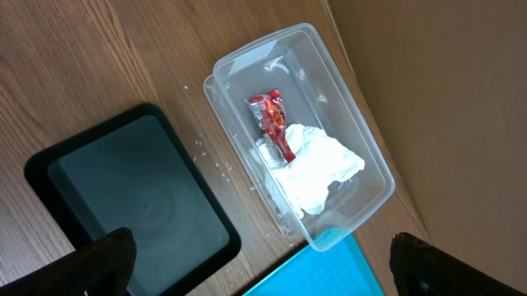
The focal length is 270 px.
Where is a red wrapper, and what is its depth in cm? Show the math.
Location: (266, 104)
Edge pixels: (262, 94), (286, 161)
Size in the image = √((286 − 262)² + (161 − 94)²) = 71 px
Physical size ≈ 12.6 cm
Depth = focal length × physical size / size in the image = 270 × 12.6 / 71 = 47.9 cm
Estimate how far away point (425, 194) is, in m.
0.559
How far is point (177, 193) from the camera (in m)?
0.426
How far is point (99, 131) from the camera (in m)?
0.395
